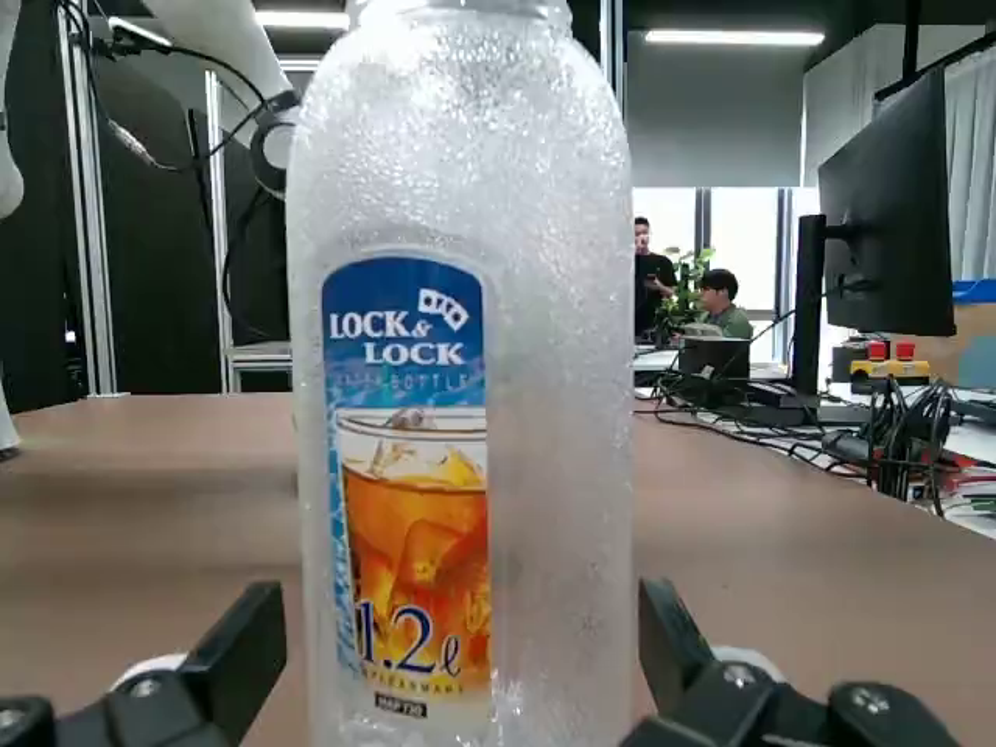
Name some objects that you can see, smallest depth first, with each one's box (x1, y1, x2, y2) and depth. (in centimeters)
1. black cable bundle: [637, 369, 952, 517]; 56.4 cm
2. black computer monitor: [819, 68, 956, 336]; 81.4 cm

